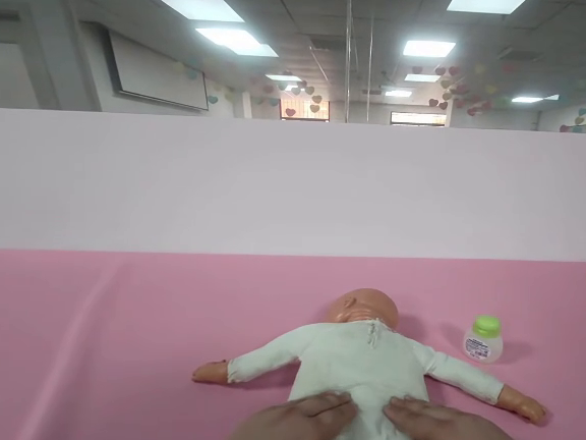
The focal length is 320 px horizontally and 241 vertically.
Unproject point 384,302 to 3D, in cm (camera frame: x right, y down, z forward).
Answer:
(15.6, 18.7, 52.5)

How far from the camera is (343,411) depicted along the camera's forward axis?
32.2cm

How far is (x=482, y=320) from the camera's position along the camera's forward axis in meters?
0.433

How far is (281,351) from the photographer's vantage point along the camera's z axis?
17.83 inches

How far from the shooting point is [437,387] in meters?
0.410

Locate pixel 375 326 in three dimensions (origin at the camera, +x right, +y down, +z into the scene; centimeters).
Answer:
(12.0, 20.7, 45.1)

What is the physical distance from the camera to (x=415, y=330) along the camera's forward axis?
0.552 metres

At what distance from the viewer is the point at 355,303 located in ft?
1.674

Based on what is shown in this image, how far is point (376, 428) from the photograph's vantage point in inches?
12.40

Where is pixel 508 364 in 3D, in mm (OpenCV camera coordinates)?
(334, 304, 433)

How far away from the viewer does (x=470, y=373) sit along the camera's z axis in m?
0.392

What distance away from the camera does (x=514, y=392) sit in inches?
14.05
